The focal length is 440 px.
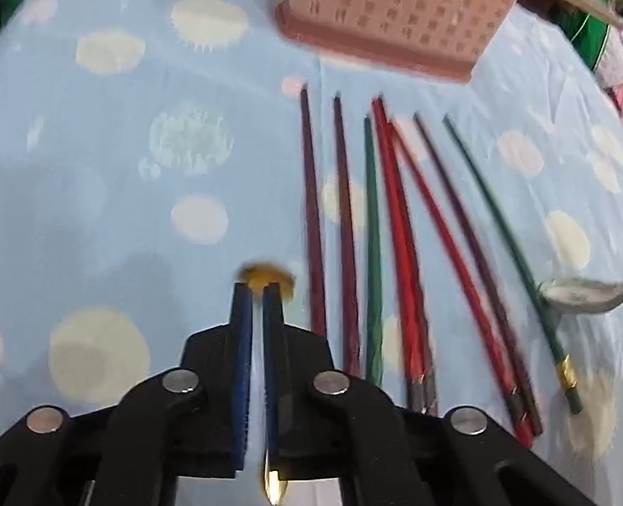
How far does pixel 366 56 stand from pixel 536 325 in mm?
238

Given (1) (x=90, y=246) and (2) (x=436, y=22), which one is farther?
(2) (x=436, y=22)

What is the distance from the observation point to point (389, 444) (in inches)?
2.56

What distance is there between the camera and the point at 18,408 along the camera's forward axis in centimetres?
15.2

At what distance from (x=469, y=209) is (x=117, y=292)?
0.223 m

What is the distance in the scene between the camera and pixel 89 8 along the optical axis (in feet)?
0.865

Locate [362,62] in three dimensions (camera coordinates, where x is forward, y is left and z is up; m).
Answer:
(0.325, -0.043, 0.149)

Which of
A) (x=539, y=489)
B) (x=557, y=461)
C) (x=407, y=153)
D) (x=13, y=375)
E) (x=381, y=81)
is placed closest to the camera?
(x=539, y=489)

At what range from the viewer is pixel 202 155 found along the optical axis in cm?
24.0

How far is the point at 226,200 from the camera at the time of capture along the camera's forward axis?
0.762ft

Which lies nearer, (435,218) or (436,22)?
(435,218)

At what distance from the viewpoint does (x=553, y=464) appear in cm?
21.8

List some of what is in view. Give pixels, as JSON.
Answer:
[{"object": "thin gold spoon", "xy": [268, 274]}]

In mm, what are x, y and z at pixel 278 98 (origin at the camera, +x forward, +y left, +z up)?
(278, 21, 101)

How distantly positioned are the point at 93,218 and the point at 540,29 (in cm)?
62.1

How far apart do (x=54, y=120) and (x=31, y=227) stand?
73mm

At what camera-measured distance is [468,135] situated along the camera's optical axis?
0.321 meters

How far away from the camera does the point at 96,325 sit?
0.595 ft
